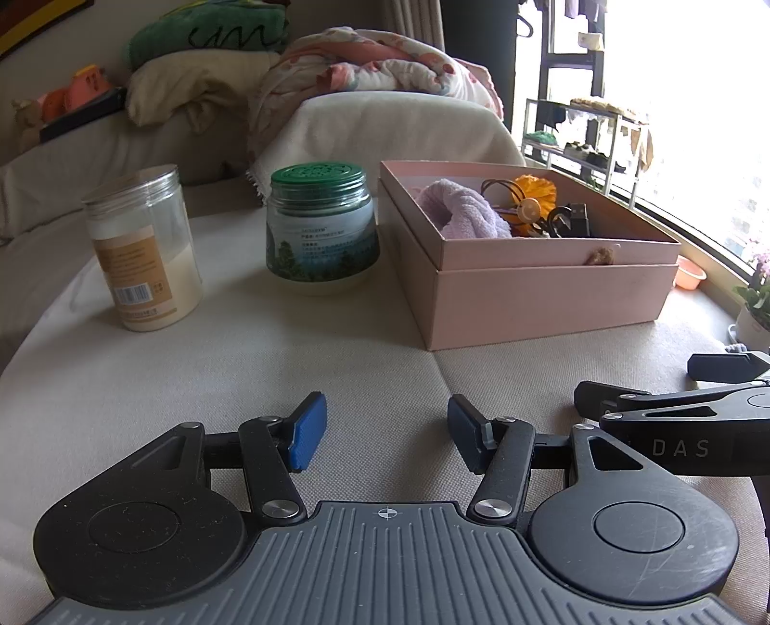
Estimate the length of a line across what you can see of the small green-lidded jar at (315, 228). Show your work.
Real size ≈ 7.4 cm
Edges: (267, 228), (375, 228)
Size in the image = 375 − 267 = 108 px
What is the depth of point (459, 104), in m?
0.382
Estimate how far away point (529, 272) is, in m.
0.185
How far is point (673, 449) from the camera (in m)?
0.096
